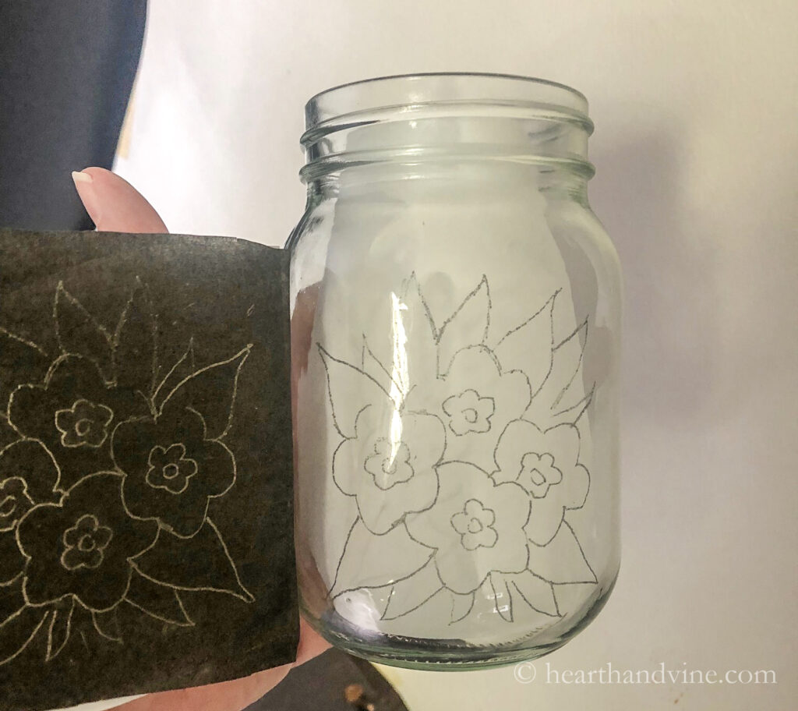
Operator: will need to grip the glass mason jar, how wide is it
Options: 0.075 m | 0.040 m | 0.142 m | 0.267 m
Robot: 0.075 m
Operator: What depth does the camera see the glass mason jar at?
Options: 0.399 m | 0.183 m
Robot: 0.183 m
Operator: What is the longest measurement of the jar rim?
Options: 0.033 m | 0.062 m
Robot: 0.062 m
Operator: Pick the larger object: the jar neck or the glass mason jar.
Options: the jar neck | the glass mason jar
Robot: the glass mason jar
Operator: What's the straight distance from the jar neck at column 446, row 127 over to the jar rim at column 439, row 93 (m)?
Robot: 0.008 m.
